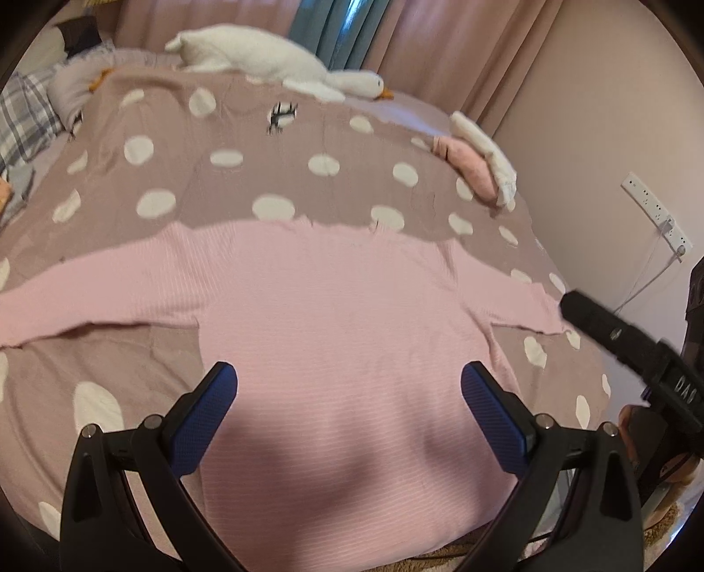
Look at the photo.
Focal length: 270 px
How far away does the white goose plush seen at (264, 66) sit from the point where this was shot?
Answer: 518 mm
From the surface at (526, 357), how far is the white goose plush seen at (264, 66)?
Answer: 897 mm
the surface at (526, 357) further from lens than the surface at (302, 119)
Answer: Nope
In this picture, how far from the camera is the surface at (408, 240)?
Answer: 452 mm
